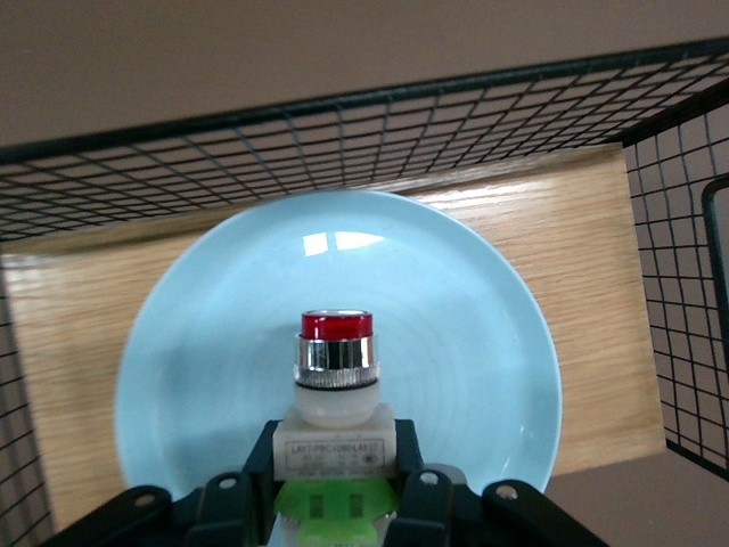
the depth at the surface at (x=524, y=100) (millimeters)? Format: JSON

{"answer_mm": 141}

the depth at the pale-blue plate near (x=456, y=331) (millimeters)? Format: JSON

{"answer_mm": 202}

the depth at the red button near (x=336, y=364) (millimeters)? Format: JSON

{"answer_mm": 133}

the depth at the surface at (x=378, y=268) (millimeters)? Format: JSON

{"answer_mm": 198}

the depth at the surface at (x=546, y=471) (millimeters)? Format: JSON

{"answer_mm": 191}

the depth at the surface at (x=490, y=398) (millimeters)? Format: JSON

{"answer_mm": 202}

